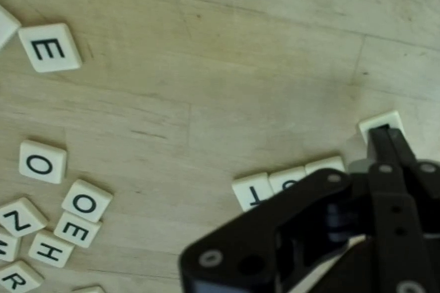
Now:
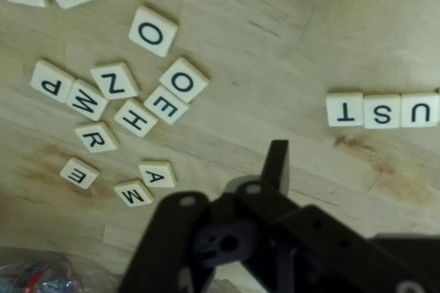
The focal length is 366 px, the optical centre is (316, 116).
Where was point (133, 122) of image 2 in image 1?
[49, 254]
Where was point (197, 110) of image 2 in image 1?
[111, 226]
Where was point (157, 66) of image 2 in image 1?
[58, 192]
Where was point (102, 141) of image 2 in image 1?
[22, 281]
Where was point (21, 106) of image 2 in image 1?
out of view
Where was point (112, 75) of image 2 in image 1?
[15, 213]
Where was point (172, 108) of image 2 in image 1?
[83, 231]
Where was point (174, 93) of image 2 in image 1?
[80, 216]
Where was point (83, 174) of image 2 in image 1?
out of view
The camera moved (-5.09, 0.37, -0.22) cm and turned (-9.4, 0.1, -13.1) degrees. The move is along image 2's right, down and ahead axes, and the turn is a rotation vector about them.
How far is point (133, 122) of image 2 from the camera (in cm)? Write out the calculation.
Same point in image 1: (49, 254)
Lens distortion: small
With the camera's turn undone = (49, 254) rotated by (9.4, -0.1, 13.1) degrees = (40, 129)
Disparity in x = 40 - 133 = -93 px
Pixels from centre = 40 - 316 = -276 px
Depth = (focal length · move right - pixels from centre · move ahead) / disparity = (366 · (-5.09) - (-276) · (-0.22)) / (-93) = (-1862.94 - 60.72) / (-93) = -1923.66 / (-93) = 20.7 cm
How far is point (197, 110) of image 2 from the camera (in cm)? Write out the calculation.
Same point in image 1: (111, 226)
Lens distortion: small
With the camera's turn undone = (111, 226) rotated by (9.4, -0.1, 13.1) degrees = (103, 116)
Disparity in x = 103 - 197 = -94 px
Pixels from centre = 103 - 316 = -213 px
Depth = (focal length · move right - pixels from centre · move ahead) / disparity = (366 · (-5.09) - (-213) · (-0.22)) / (-94) = (-1862.94 - 46.86) / (-94) = -1909.8 / (-94) = 20.3 cm
